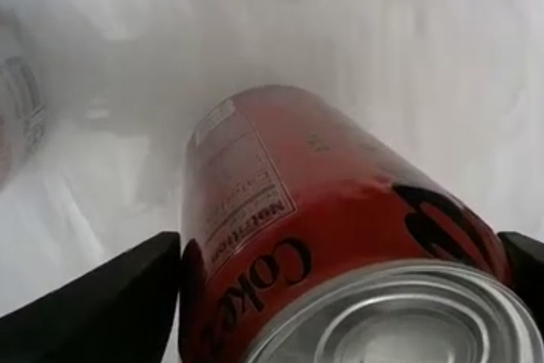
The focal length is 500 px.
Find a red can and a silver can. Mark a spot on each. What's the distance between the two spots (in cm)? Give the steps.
Red can: pixel (313, 207), depth ~ 8.0 cm
Silver can: pixel (400, 354), depth ~ 7.8 cm
Offset in the image plane ~ 2.7 cm
Depth offset = 8.0 - 7.8 = 0.2 cm
Total distance = sqrt(offset in the image plane**2 + depth offset**2) = sqrt(2.7**2 + 0.2**2) = 2.7 cm
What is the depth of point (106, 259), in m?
0.189
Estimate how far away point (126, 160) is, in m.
0.178
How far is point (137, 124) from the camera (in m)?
0.175
